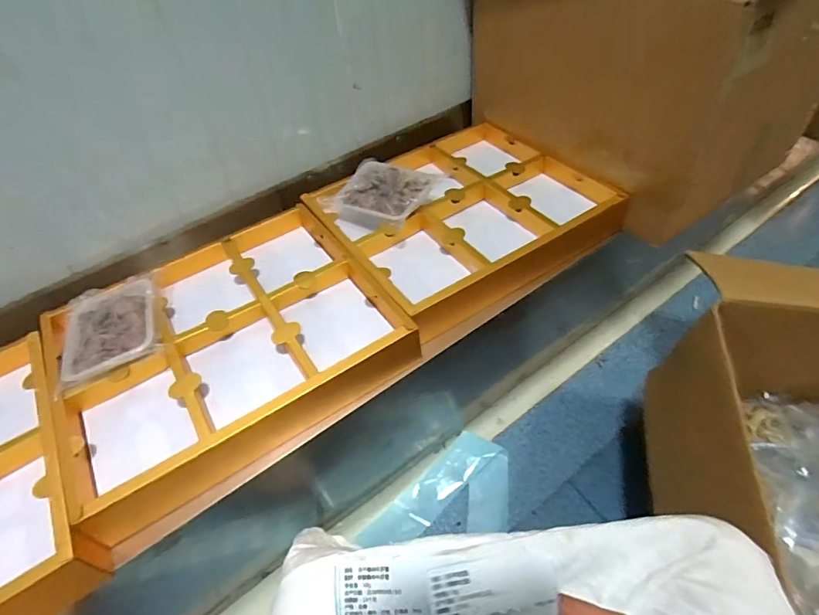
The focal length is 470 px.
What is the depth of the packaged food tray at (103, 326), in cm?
69.3
